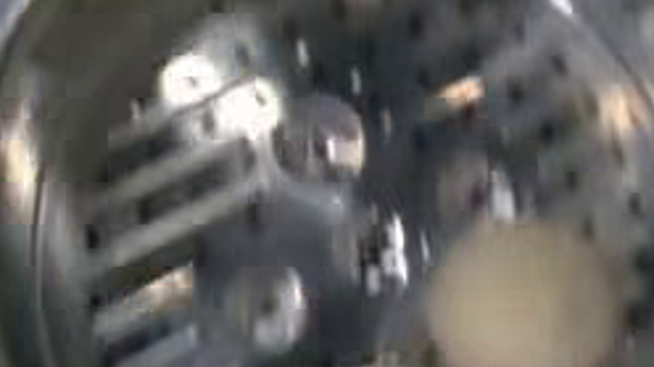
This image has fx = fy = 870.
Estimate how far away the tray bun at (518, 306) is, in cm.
34.4
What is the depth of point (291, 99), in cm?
37.7
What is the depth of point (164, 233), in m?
0.366
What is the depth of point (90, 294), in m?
0.357
